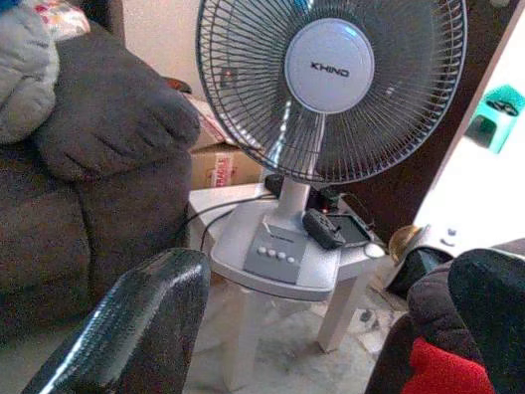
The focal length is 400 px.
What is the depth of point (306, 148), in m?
0.60
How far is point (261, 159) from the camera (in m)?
0.62
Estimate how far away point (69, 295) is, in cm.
85.7
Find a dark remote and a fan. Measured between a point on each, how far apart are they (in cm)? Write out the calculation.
Dark remote: pixel (318, 226), depth ≈ 79.4 cm
Fan: pixel (329, 90), depth ≈ 49.2 cm
Gap across the image ≈ 16.1 cm
Depth gap = 79.4 − 49.2 = 30.2 cm
Total distance = √(gap across the image² + depth gap²) = √(16.1² + 30.2²) = 34.2 cm
